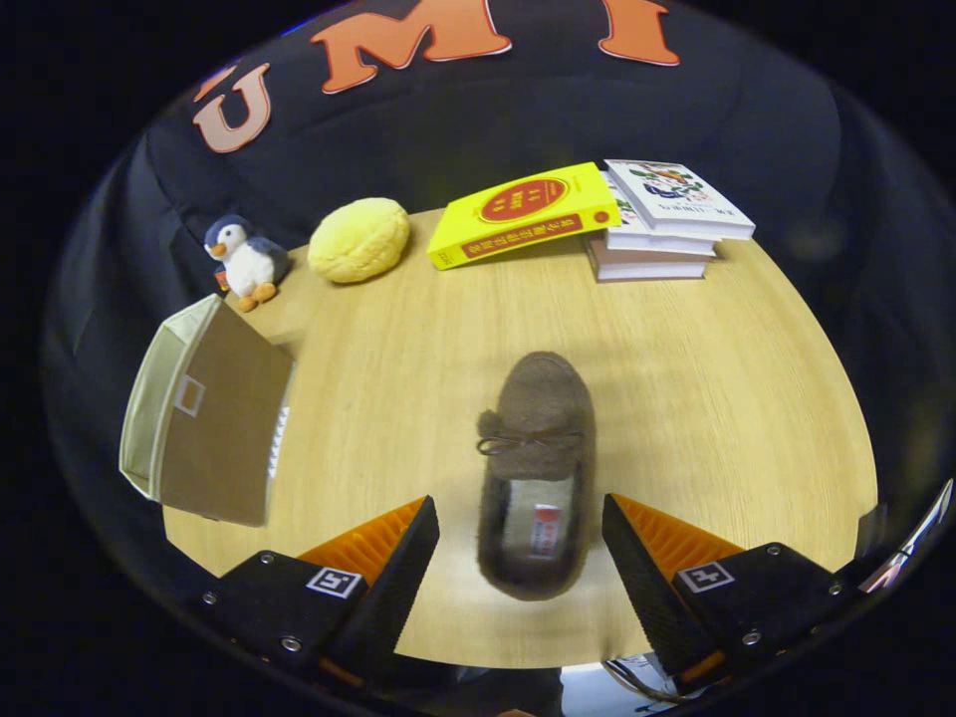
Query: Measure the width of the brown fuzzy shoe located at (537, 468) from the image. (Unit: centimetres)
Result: 7.7 cm.
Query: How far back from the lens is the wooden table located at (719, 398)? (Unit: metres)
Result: 0.288 m.
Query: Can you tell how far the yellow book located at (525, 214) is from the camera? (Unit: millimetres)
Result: 380 mm.
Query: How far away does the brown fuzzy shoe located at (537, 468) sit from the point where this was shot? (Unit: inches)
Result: 8.0 in.
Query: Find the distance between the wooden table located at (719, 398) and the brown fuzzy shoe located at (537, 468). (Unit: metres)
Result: 0.213 m.
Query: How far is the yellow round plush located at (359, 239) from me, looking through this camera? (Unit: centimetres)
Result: 38.5 cm.
